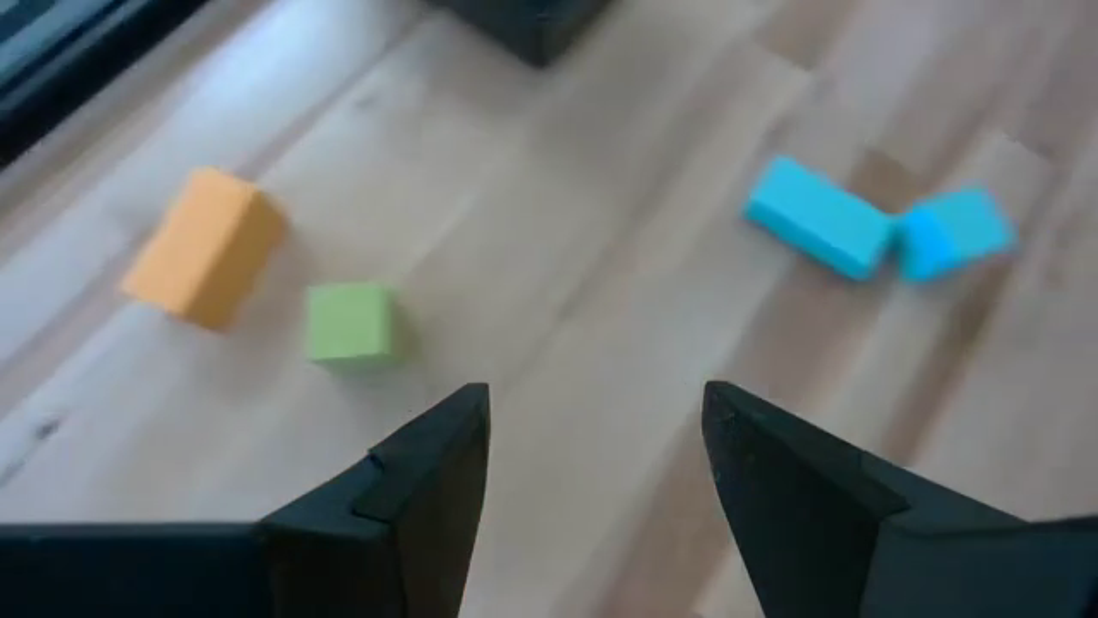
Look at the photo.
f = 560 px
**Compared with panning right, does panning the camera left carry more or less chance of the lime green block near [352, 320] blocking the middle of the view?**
more

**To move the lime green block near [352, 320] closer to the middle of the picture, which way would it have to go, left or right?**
right

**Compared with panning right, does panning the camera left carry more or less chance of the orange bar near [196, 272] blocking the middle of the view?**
more

